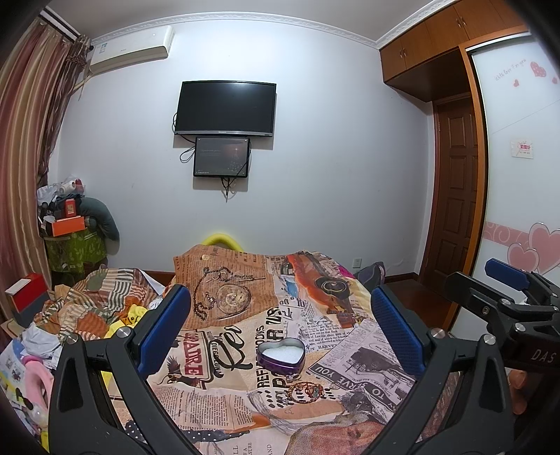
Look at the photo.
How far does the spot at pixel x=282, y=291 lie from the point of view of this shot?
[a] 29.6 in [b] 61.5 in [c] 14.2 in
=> a
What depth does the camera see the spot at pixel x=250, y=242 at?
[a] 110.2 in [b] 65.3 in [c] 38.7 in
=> b
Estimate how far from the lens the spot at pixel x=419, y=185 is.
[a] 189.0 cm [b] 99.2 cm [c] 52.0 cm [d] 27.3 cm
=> a
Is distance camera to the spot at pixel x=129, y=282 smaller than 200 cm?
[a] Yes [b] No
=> a
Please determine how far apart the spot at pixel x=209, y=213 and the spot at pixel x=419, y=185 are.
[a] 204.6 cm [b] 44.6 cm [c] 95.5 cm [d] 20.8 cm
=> a
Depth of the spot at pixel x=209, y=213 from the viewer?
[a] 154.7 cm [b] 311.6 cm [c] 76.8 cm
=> a
